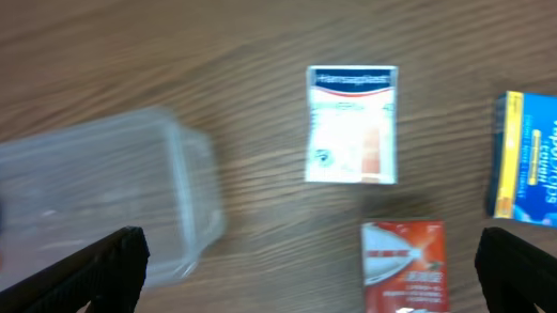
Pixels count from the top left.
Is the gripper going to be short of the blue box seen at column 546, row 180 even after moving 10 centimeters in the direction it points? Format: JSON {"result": true}
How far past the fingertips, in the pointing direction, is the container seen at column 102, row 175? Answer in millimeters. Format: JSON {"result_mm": 242}
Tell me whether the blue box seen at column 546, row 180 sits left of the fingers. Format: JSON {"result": false}
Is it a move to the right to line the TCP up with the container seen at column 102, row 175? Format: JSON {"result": false}
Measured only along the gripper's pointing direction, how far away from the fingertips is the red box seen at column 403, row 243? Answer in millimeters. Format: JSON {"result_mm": 157}
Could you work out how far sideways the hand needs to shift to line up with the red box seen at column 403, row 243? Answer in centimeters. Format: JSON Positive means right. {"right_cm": 8.3}
